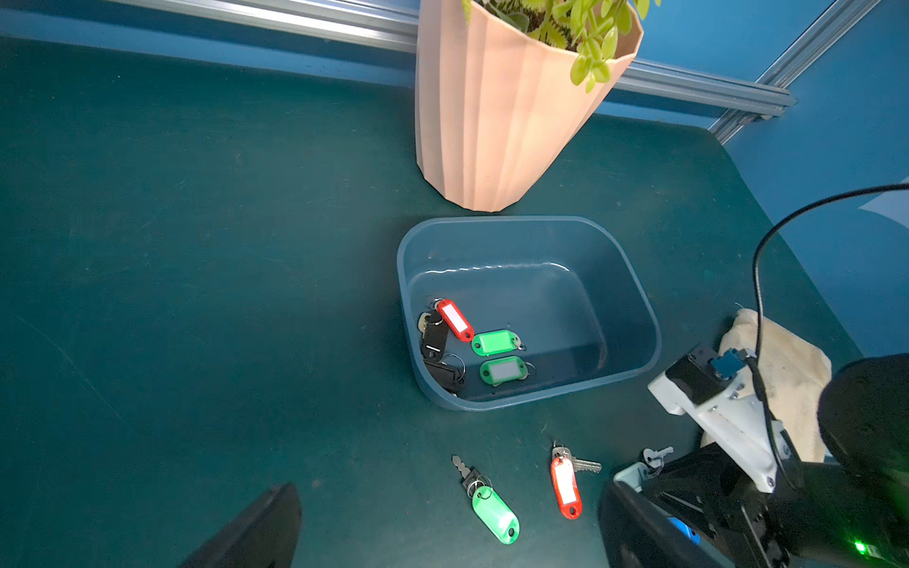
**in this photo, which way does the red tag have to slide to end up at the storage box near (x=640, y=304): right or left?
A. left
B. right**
B. right

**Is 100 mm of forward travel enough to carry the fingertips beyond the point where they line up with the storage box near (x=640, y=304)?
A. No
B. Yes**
A. No

